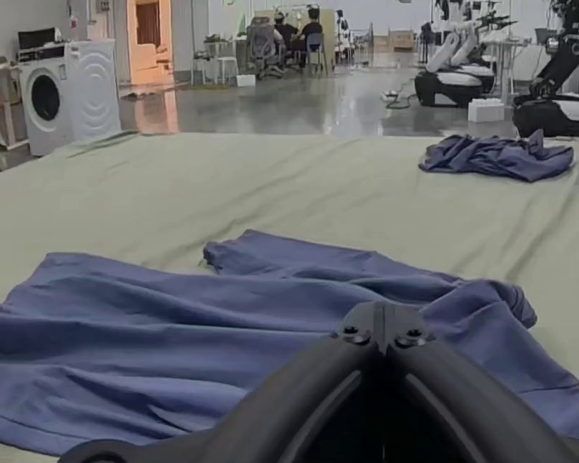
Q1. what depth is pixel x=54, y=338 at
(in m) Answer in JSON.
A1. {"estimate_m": 0.402}

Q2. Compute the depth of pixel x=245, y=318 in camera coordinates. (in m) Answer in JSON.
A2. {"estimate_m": 0.439}

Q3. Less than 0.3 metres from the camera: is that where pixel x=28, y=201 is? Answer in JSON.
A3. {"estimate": false}

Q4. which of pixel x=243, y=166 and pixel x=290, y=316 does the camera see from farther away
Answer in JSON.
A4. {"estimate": "pixel x=243, y=166"}

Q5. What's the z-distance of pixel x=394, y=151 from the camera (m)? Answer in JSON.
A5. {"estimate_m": 1.015}

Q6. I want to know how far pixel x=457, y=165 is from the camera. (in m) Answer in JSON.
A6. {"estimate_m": 0.830}

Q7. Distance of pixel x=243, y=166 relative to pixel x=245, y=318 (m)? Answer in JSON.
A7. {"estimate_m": 0.584}

